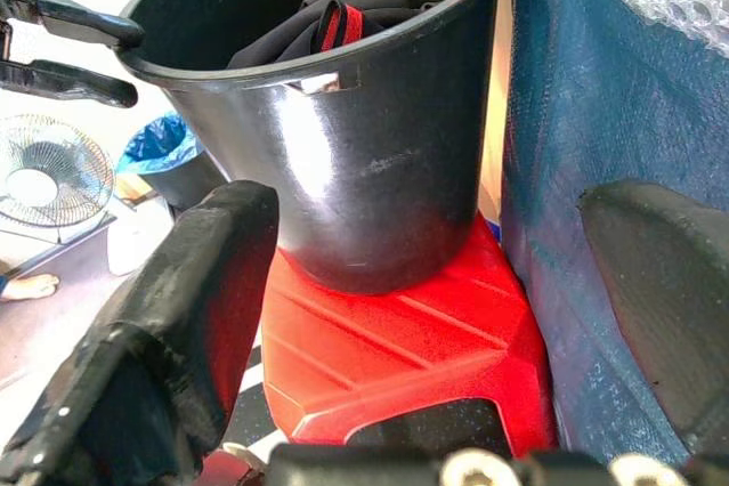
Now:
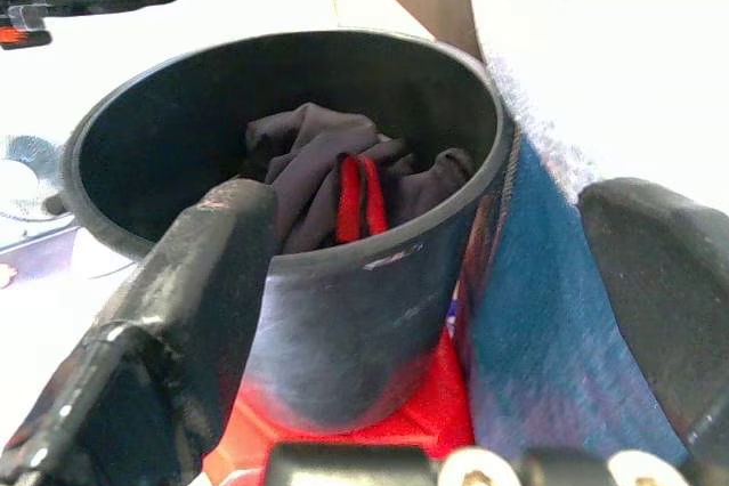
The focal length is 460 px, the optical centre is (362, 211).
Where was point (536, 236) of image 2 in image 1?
[590, 103]
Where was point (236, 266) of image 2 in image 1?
on the gripper
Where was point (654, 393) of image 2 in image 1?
on the gripper
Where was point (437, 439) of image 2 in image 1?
[504, 357]
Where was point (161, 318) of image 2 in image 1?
on the gripper
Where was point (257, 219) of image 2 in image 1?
on the gripper
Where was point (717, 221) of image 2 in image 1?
on the gripper
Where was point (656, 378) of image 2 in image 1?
on the gripper
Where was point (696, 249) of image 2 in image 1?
on the gripper
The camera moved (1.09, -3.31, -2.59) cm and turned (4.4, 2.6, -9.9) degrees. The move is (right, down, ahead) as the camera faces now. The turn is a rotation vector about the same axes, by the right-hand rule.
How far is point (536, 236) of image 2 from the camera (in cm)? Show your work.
Match in image 1: (590, 103)
Lens distortion: small
Corrected for the turn = (590, 103) rotated by (-4.4, -2.6, 9.9) degrees = (574, 179)
Disparity in y = 179 - 236 = -57 px
Pixels from centre = 179 - 211 = -32 px
Depth = (focal length * move down - pixels from centre * move ahead) / disparity = (460 * (-3.31) - (-32) * (-2.59)) / (-57) = (-1522.6 - 82.88) / (-57) = -1605.48 / (-57) = 28.2 cm
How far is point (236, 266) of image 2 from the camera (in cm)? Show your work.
Match in image 1: it moves with the camera, so can't triangulate
Depth by eye ≈ 7.2 cm
